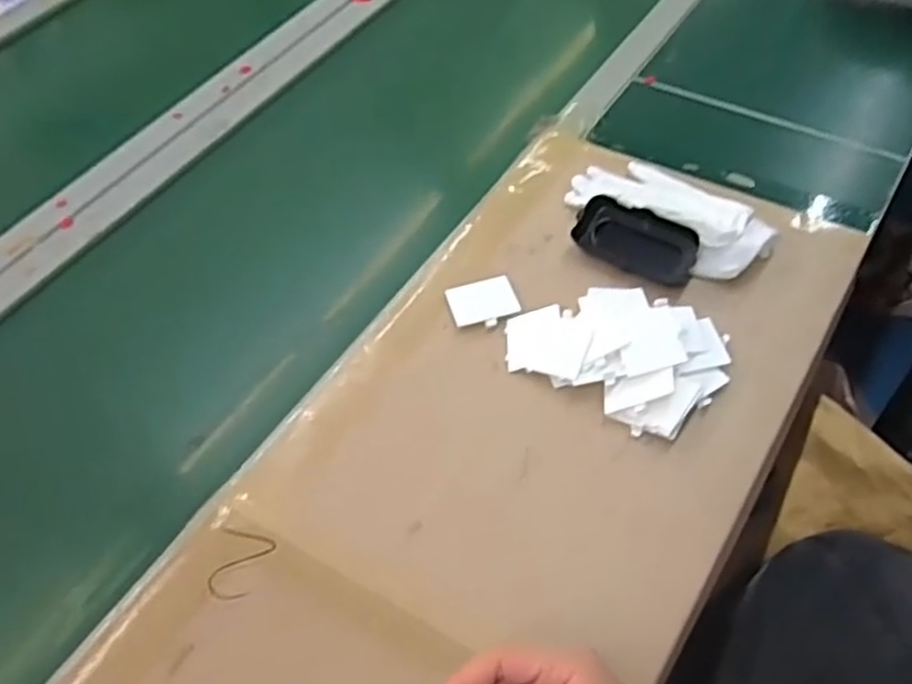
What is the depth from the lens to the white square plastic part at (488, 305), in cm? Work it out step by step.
Edges: (449, 312), (516, 295)
Actual size across the line of sight ≈ 6.0 cm
Size in pixels = √((516 - 449)² + (312 - 295)²) = 69 px
Focal length ≈ 700 px
Distance from the camera = focal length × actual size / size in pixels = 700 × 6.0 / 69 = 60.9 cm
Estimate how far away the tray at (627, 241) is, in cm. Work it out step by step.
Edges: (577, 218), (695, 264)
Actual size across the line of sight ≈ 11.1 cm
Size in pixels = √((695 - 577)² + (264 - 218)²) = 127 px
Distance from the camera = focal length × actual size / size in pixels = 700 × 11.1 / 127 = 61.2 cm
